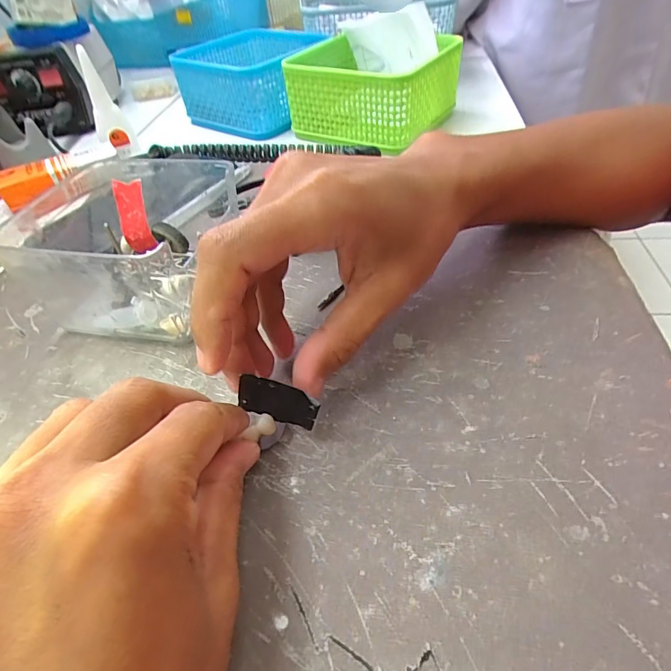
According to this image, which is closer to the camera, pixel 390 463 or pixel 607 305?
pixel 390 463

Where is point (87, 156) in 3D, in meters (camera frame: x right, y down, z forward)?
(-0.215, -0.155, 0.380)

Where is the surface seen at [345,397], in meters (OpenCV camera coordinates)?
(0.005, 0.029, 0.204)

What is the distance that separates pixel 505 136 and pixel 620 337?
130 mm

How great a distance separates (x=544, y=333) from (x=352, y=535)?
13.9 cm

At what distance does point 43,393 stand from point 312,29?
445 millimetres

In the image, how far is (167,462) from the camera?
4.37 inches

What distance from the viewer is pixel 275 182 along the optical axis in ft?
0.56

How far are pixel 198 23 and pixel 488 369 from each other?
0.63 meters

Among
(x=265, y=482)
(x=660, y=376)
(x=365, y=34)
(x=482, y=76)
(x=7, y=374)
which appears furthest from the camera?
(x=482, y=76)

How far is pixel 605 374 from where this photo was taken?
7.90 inches

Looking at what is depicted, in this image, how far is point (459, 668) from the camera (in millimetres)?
130

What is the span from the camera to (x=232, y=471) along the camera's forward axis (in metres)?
0.16

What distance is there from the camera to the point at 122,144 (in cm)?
41.4

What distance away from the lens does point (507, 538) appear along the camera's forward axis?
154mm

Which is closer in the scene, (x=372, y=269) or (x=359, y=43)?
(x=372, y=269)

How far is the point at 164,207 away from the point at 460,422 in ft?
0.72

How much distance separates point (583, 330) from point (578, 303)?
21mm

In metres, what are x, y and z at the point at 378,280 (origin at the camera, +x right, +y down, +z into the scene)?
(0.017, -0.023, 0.180)

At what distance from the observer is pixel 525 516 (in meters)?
0.16

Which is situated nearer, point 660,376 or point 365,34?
point 660,376

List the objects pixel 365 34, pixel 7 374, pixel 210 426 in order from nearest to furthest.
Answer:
pixel 210 426
pixel 7 374
pixel 365 34

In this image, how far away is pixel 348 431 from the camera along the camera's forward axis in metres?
0.19
